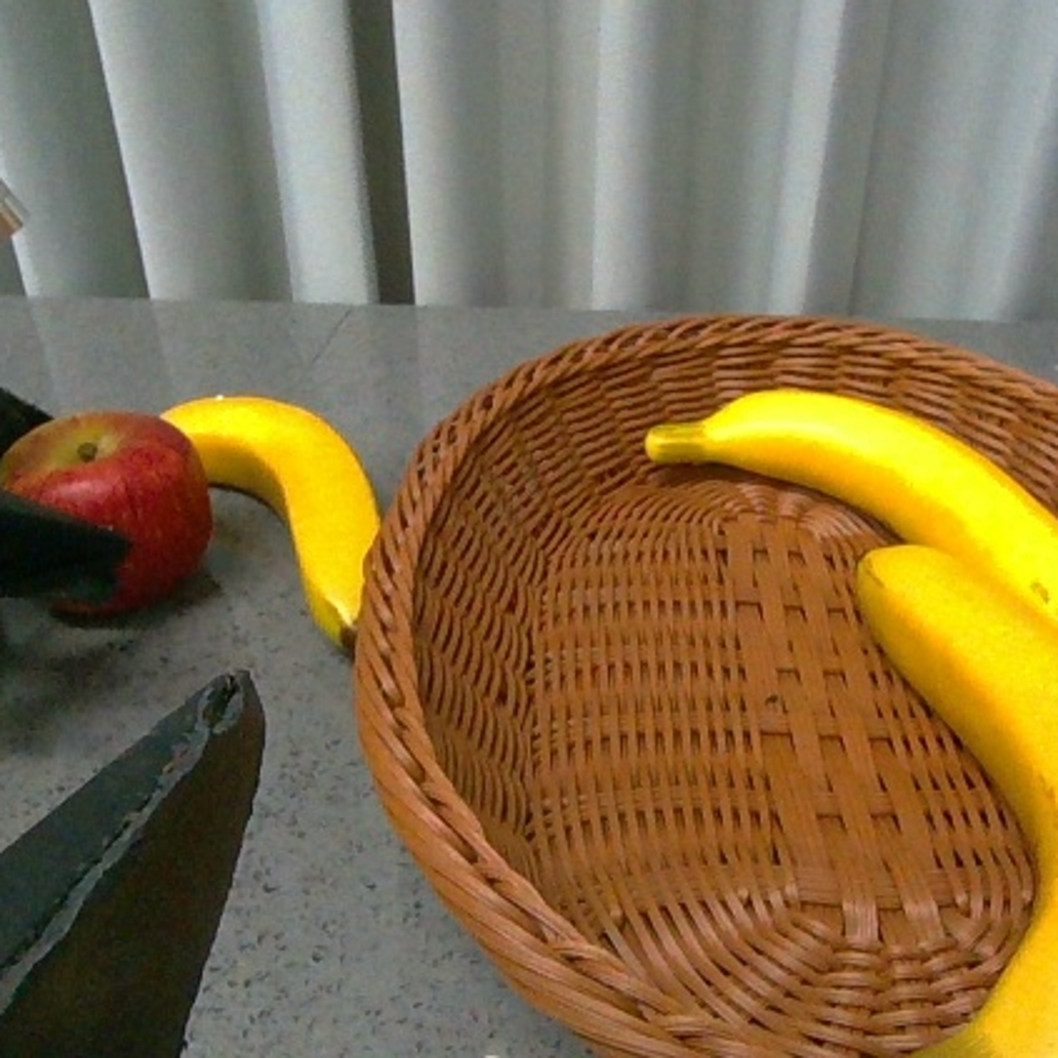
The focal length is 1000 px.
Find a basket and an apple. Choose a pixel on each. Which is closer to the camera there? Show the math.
Basket: at (656, 764), depth ~ 28.2 cm
Apple: at (121, 471), depth ~ 33.2 cm
Depths: 28.2 < 33.2
Answer: basket
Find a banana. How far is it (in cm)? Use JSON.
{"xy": [939, 493], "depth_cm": 34.6}
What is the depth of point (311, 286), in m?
0.645
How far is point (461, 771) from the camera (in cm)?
24.7
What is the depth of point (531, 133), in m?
0.612
